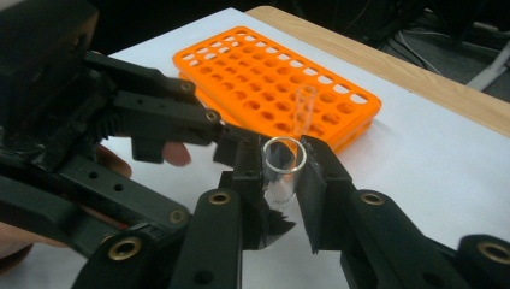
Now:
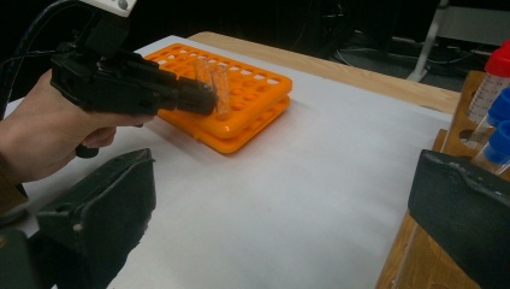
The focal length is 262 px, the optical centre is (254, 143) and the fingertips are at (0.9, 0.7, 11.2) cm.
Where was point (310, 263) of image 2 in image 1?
out of view
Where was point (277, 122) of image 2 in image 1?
[352, 144]
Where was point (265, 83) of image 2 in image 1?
[348, 100]
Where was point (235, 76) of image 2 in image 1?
[311, 84]
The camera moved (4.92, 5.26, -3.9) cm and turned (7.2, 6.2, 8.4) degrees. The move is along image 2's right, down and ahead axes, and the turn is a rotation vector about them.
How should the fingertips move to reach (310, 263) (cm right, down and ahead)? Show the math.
Same point in image 1: out of view, so can't triangulate
Depth by eye: about 20.7 cm
Right of the camera = (x - centre x) * depth / focal length = (310 - 254) * 20.7 / 262 = 4.4 cm
Down from the camera = (y - centre y) * depth / focal length = (263 - 143) * 20.7 / 262 = 9.5 cm
From the fingertips = (right, down, depth) - fingertips = (4.4, 9.5, 20.7) - (0.9, 0.7, 11.2) = (3.5, 8.8, 9.5) cm
Between the fingers? no
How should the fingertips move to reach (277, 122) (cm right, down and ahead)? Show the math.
Same point in image 1: (352, 144)
Lens distortion: small
Corrected for the turn = (352, 144) rotated by (-7.2, -6.2, -8.4) degrees = (323, 164)
Shift in x = 323 - 277 = 46 px
Pixels from centre = 323 - 254 = 69 px
Depth = (focal length * move right - pixels from centre * move ahead) / shift = (262 * 4.92 - 69 * (-3.9)) / 46 = (1289.04 - (-269.1)) / 46 = 1558.14 / 46 = 33.9 cm
Right of the camera = (x - centre x) * depth / focal length = (277 - 254) * 33.9 / 262 = 3.0 cm
Down from the camera = (y - centre y) * depth / focal length = (122 - 143) * 33.9 / 262 = -2.7 cm
From the fingertips = (right, down, depth) - fingertips = (3.0, -2.7, 33.9) - (0.9, 0.7, 11.2) = (2.1, -3.4, 22.7) cm
Between the fingers? no
